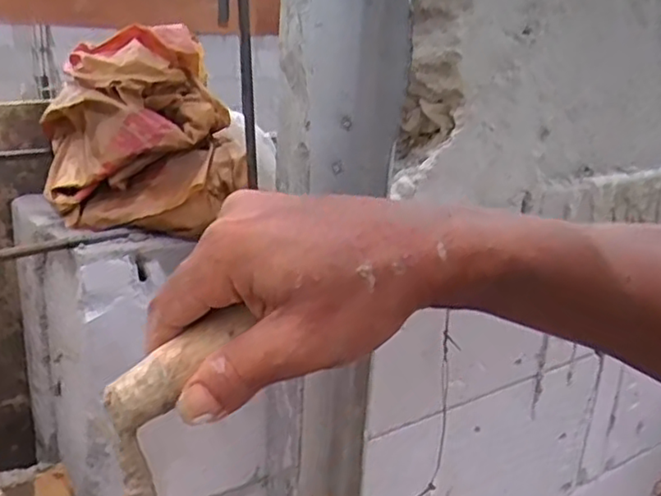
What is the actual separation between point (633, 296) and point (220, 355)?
165 millimetres

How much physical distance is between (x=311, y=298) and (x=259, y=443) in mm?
298

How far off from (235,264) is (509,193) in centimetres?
37.7

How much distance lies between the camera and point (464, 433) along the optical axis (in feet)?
2.157

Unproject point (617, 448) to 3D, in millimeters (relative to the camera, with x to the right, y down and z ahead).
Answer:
(390, 273, 896)

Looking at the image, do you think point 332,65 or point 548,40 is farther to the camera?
point 548,40

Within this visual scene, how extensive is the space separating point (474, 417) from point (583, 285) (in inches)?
16.75

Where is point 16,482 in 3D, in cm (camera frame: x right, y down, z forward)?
(-18.0, 13.5, 37.8)

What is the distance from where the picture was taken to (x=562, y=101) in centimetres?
57.6

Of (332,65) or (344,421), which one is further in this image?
(344,421)

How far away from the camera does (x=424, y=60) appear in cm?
49.7

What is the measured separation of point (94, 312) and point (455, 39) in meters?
0.316

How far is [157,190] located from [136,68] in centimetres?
7.7

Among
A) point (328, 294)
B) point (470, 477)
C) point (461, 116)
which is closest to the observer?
point (328, 294)

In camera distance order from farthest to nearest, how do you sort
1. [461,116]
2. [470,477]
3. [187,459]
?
1. [470,477]
2. [461,116]
3. [187,459]

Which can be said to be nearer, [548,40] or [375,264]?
[375,264]

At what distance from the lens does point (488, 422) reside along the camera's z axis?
66.7 centimetres

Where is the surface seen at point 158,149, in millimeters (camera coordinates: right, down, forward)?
(-105, -60, 404)

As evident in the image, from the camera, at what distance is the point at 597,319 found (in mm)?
280

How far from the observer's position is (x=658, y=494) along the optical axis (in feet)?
3.310

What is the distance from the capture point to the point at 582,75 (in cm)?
57.2

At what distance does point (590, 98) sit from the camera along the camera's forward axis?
60.0cm

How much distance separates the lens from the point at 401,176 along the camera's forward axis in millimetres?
516
